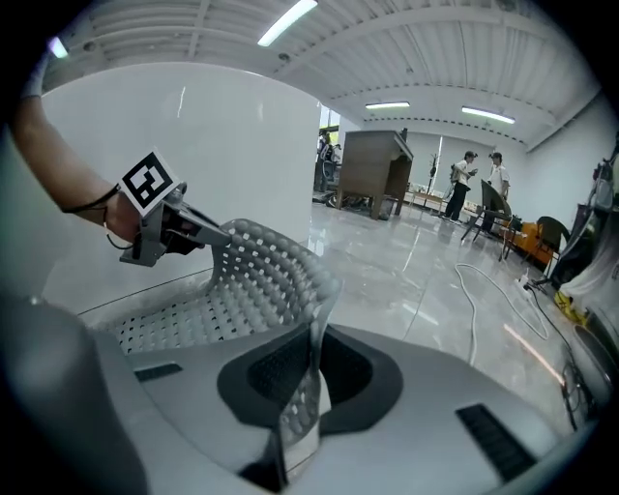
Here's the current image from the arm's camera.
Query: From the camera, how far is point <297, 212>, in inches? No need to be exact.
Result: approximately 22 inches
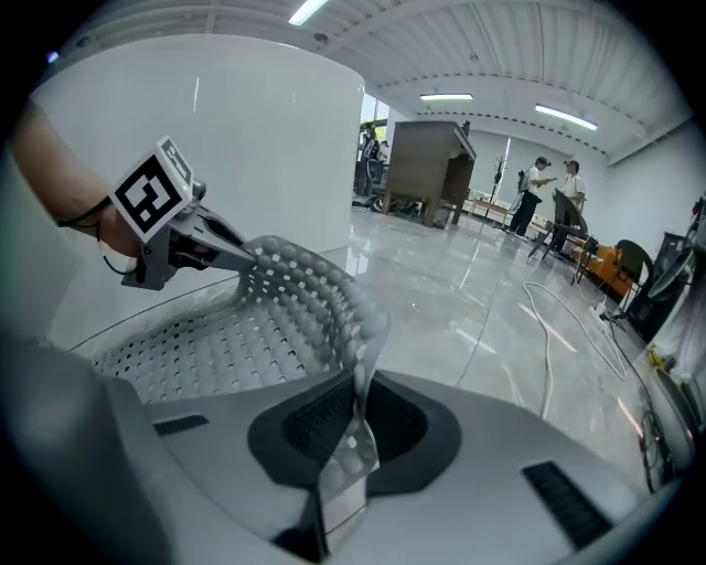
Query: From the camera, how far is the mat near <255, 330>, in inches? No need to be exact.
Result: approximately 9 inches
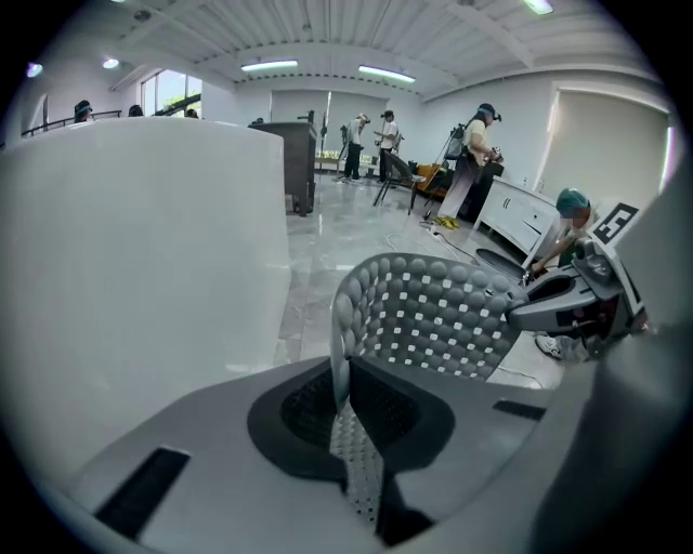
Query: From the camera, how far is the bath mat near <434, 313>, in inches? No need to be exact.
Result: approximately 7 inches
